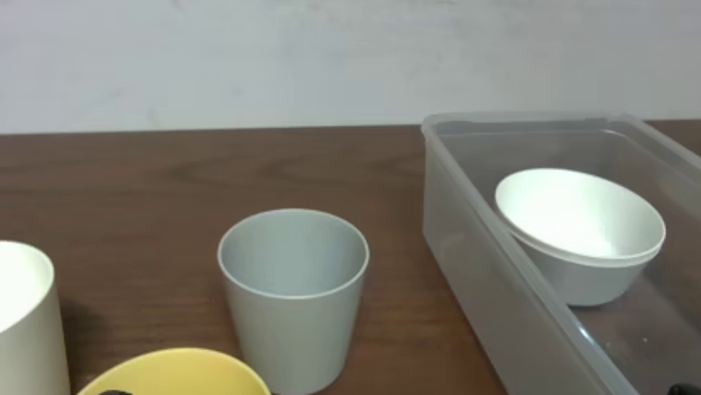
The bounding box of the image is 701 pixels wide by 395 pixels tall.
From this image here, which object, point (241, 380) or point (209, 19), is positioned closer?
point (241, 380)

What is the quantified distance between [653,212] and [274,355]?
0.895 ft

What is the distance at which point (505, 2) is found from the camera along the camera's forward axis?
0.580 m

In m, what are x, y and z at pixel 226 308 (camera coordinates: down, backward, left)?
(0.074, -0.366, 0.082)

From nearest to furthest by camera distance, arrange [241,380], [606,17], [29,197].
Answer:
[241,380] < [29,197] < [606,17]

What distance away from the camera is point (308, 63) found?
1.906 feet

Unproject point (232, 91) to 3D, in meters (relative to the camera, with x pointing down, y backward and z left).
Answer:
(-0.110, -0.585, 0.121)

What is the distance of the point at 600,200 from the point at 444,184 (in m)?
0.139

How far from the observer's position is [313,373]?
29.6 cm

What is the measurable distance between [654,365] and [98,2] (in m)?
0.545

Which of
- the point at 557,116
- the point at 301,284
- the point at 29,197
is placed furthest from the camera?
the point at 29,197

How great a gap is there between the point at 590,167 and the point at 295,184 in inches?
10.25

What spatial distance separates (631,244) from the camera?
1.231 feet

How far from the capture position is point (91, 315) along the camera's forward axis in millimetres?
355

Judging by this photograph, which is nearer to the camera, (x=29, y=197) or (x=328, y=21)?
(x=29, y=197)

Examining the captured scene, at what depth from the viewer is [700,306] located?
1.175 ft

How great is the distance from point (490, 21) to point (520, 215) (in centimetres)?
27.3

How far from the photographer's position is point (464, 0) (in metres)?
0.572

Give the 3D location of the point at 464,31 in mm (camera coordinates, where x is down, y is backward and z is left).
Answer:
(-179, -590, -124)

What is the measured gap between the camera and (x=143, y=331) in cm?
34.4

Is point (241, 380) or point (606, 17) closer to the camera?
point (241, 380)

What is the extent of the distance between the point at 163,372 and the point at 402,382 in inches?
5.81

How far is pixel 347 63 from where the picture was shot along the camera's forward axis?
0.588 meters
